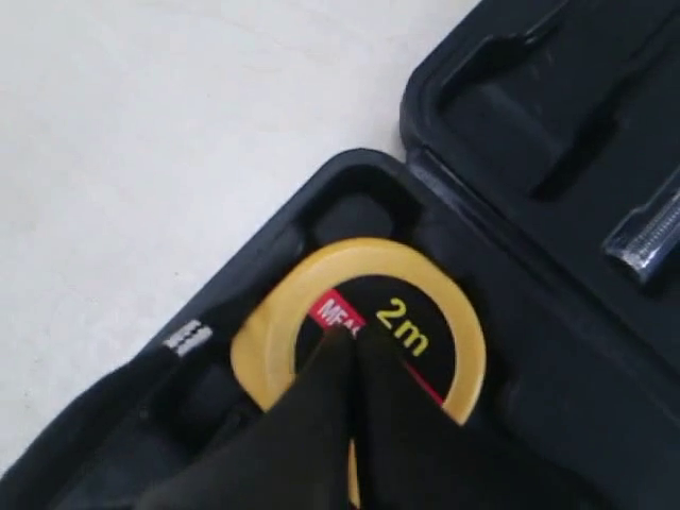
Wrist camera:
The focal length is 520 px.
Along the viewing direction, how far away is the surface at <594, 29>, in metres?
Roughly 0.17 metres.
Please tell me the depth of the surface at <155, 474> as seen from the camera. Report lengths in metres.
Depth: 0.13 metres.
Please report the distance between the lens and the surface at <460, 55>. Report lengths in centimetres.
The depth is 15 centimetres.
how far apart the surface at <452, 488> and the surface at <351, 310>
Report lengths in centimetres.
8 centimetres
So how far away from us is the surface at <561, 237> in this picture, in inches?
The surface at <561, 237> sits about 6 inches away.
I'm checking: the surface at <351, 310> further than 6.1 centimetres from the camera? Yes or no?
yes
